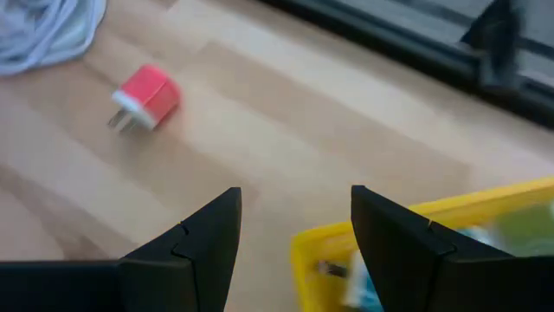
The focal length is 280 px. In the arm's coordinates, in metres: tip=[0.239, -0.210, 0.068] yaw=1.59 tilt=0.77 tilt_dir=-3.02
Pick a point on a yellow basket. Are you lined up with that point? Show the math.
Yellow basket: pixel (443, 209)
Spot straight below the gripper: (303, 230)
Offset right in the picture ≈ 0.063 m
Offset up in the picture ≈ 0.000 m
Picture right, in the arm's axes = (cos(yaw), sin(yaw)) = (cos(1.59), sin(1.59)) = (-0.019, 1.000)
Picture up, in the arm's axes = (-sin(yaw), cos(yaw)) = (-1.000, -0.019)
Move = offset right × picture right + offset up × picture up = 0.063 × (-0.019, 1.000) + 0.000 × (-1.000, -0.019) = (-0.001, 0.063) m
Goal = tip + move = (0.239, -0.210) + (-0.001, 0.063) = (0.238, -0.147) m
Length of the move = √((-0.001)² + 0.063²) = 0.063 m
Lined up (within 0.02 m)? 0.063 ≥ 0.02, so no
